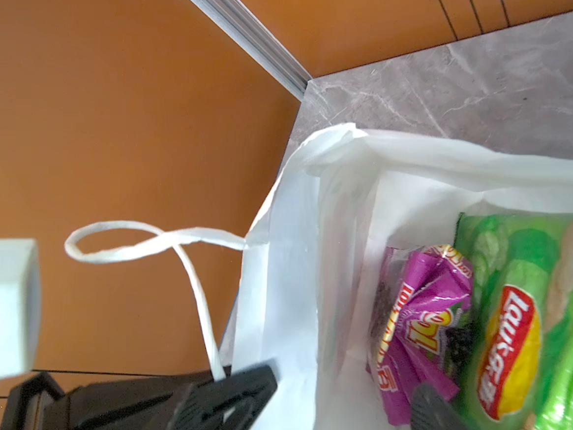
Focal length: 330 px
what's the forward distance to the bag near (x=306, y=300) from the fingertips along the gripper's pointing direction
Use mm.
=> Around 71 mm
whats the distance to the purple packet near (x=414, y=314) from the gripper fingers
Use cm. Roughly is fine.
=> Around 19 cm
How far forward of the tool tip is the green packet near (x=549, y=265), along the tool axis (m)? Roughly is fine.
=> Around 0.10 m
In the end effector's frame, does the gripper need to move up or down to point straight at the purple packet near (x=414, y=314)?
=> Down
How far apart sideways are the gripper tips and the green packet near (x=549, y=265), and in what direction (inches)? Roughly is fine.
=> Right: 6 in
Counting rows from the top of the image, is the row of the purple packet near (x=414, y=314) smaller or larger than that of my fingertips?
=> Smaller
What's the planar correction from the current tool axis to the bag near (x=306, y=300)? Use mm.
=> Right: 3 mm, down: 27 mm
